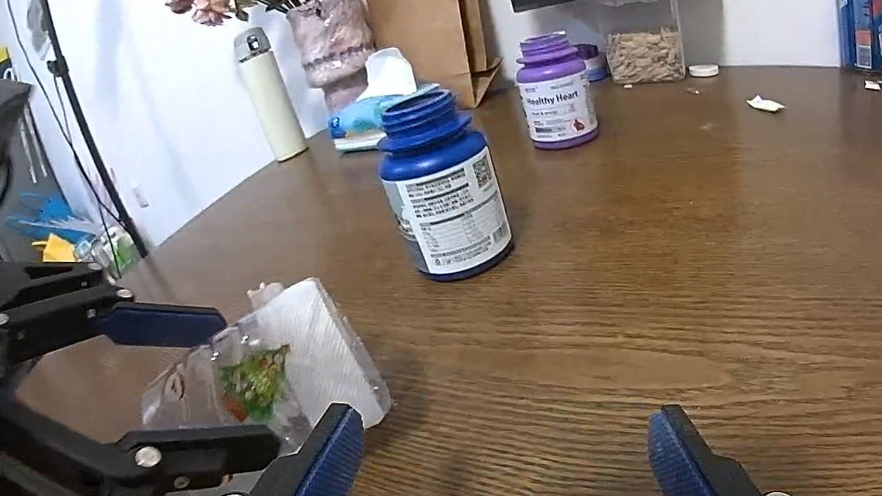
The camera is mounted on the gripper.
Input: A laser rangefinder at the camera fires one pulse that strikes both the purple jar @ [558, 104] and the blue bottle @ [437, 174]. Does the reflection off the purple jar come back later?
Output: yes
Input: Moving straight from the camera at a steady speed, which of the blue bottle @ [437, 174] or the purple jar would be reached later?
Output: the purple jar
